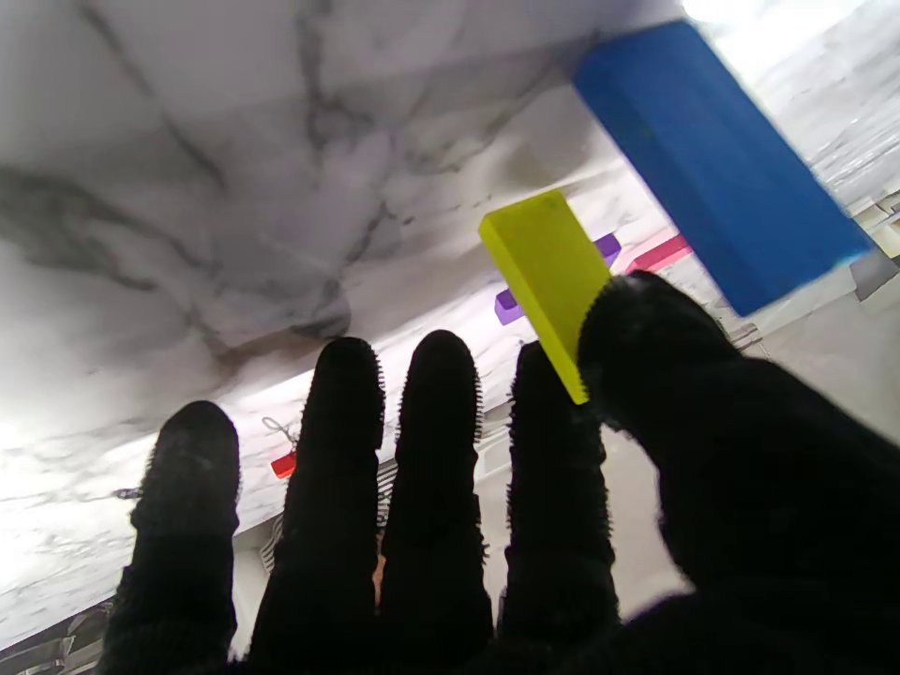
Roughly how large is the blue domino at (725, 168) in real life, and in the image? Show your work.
Real span ≈ 4.3 cm
Edge pixels: (629, 36), (807, 281)
Span in the image = √((807 − 629)² + (281 − 36)²) = 303 px
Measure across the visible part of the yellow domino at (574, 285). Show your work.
Real span ≈ 2.1 cm
Edge pixels: (526, 313), (608, 267)
Span in the image = √((608 − 526)² + (313 − 267)²) = 94 px
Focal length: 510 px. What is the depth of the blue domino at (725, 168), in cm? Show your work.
Depth = focal length × real span ÷ span in the image = 510 × 4.3 ÷ 303 = 7.2 cm
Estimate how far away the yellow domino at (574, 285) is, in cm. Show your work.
Depth = focal length × real span ÷ span in the image = 510 × 2.1 ÷ 94 = 11.4 cm
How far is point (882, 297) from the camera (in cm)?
87.9
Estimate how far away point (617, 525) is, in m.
0.65
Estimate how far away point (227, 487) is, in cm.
11.3
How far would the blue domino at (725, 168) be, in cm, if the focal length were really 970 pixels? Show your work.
Depth = focal length × real span ÷ span in the image = 970 × 4.3 ÷ 303 = 13.8 cm
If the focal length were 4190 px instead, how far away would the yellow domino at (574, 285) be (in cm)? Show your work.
Depth = focal length × real span ÷ span in the image = 4190 × 2.1 ÷ 94 = 93.6 cm
